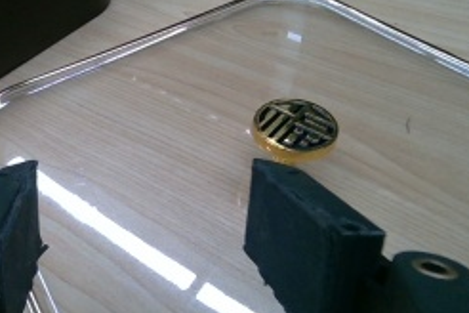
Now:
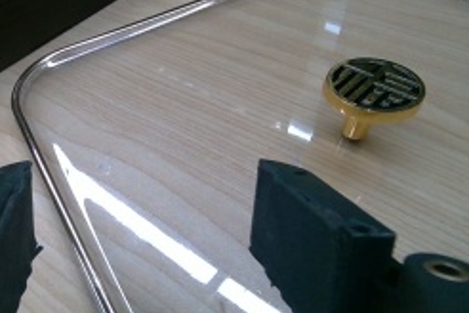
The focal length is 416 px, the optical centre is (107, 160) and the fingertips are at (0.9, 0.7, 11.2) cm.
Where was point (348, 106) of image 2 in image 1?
[272, 146]
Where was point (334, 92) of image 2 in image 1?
[260, 132]
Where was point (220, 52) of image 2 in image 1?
[165, 87]
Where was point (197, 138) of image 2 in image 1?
[140, 173]
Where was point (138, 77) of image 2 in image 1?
[87, 112]
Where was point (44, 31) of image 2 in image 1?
out of view
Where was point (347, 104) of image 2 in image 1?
[271, 143]
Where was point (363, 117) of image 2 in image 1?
[285, 156]
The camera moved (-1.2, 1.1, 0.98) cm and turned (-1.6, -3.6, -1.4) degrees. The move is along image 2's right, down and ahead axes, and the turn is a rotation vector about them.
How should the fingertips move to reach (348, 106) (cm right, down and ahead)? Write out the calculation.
Same point in image 1: (272, 146)
Lens distortion: small
Corrected for the turn = (272, 146) rotated by (1.6, 3.6, 1.4) degrees = (304, 138)
Disparity in x = 304 − 348 = -44 px
Pixels from centre = 304 − 107 = 197 px
Depth = (focal length × move right − pixels from centre × move ahead) ÷ disparity = (416 × (-1.2) − 197 × 0.98) ÷ (-44) = (-499.2 − 193.06) ÷ (-44) = -692.26 ÷ (-44) = 15.7 cm
Right of the camera = (x − centre x) × depth ÷ focal length = (348 − 107) × 15.7 ÷ 416 = 9.1 cm
Down from the camera = (y − centre y) × depth ÷ focal length = (106 − 160) × 15.7 ÷ 416 = -2.0 cm
Offset = (right, down, depth) − fingertips = (9.1, -2.0, 15.7) − (0.9, 0.7, 11.2) = (8.2, -2.7, 4.5) cm
If I closed now, would that point be between the fingertips? no
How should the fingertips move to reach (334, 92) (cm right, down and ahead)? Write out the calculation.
Same point in image 1: (260, 132)
Lens distortion: small
Corrected for the turn = (260, 132) rotated by (1.6, 3.6, 1.4) degrees = (292, 124)
Disparity in x = 292 − 334 = -42 px
Pixels from centre = 292 − 107 = 185 px
Depth = (focal length × move right − pixels from centre × move ahead) ÷ disparity = (416 × (-1.2) − 185 × 0.98) ÷ (-42) = (-499.2 − 181.3) ÷ (-42) = -680.5 ÷ (-42) = 16.2 cm
Right of the camera = (x − centre x) × depth ÷ focal length = (334 − 107) × 16.2 ÷ 416 = 8.8 cm
Down from the camera = (y − centre y) × depth ÷ focal length = (92 − 160) × 16.2 ÷ 416 = -2.6 cm
Offset = (right, down, depth) − fingertips = (8.8, -2.6, 16.2) − (0.9, 0.7, 11.2) = (7.9, -3.3, 5.0) cm
If I closed now, would that point be between the fingertips? no
